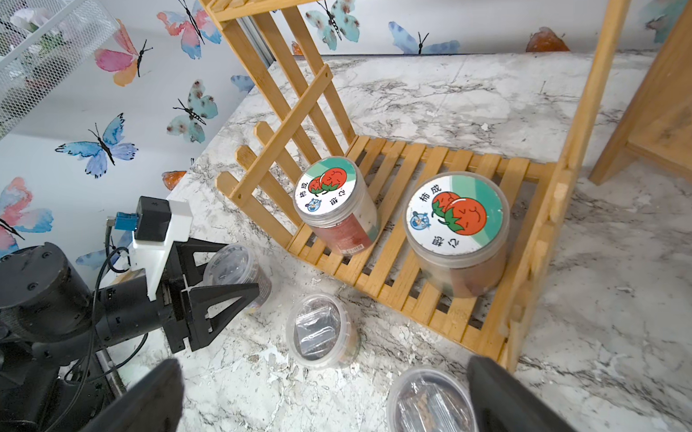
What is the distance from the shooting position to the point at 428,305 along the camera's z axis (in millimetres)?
323

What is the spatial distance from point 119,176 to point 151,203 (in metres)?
0.518

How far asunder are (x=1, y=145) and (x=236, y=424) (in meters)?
0.614

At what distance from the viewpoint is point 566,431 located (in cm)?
7.2

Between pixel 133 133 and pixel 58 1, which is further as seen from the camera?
pixel 133 133

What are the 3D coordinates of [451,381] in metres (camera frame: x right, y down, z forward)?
(0.081, 0.120, 0.247)

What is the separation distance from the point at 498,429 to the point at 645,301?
0.289m

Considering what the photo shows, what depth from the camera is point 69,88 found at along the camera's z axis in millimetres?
528

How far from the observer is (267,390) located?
1.182 ft

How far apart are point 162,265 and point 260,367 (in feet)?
0.630

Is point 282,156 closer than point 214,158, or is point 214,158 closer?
point 282,156

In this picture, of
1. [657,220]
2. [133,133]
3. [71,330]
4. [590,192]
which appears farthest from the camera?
[133,133]

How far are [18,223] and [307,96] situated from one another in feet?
2.030

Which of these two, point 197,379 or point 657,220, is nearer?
point 657,220

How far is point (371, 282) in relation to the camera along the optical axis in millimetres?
359

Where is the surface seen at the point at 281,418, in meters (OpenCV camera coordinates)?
(-0.074, 0.214, 0.339)

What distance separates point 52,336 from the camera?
0.707 feet

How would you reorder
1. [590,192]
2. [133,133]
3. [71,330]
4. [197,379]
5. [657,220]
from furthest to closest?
[133,133] > [197,379] > [590,192] > [657,220] > [71,330]

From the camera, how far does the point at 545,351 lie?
0.291 m

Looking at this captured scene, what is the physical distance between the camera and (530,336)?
30.0cm

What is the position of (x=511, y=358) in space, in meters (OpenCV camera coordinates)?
(0.131, 0.106, 0.258)

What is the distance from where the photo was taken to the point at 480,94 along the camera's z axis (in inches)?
18.35

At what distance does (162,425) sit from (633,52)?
0.583 m
